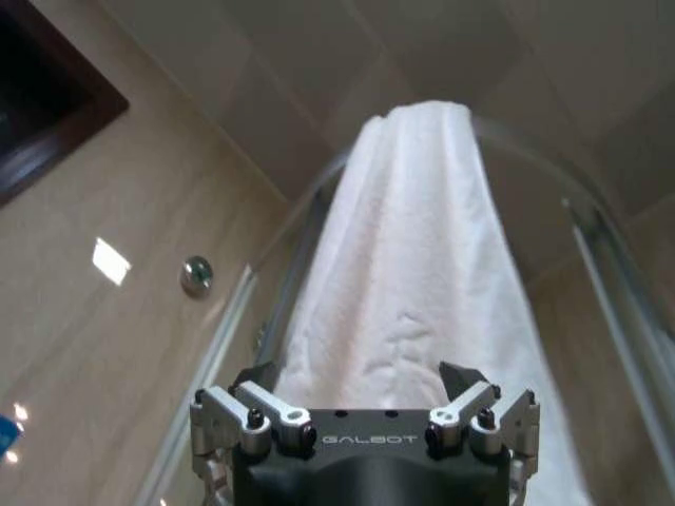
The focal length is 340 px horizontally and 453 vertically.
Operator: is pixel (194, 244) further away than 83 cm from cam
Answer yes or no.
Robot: yes
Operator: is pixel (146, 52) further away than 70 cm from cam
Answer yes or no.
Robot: yes
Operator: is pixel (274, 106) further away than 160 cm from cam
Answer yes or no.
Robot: no
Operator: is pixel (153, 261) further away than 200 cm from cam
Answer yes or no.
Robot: no
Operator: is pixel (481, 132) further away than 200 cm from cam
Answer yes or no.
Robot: no
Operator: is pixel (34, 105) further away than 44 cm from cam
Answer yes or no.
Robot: yes
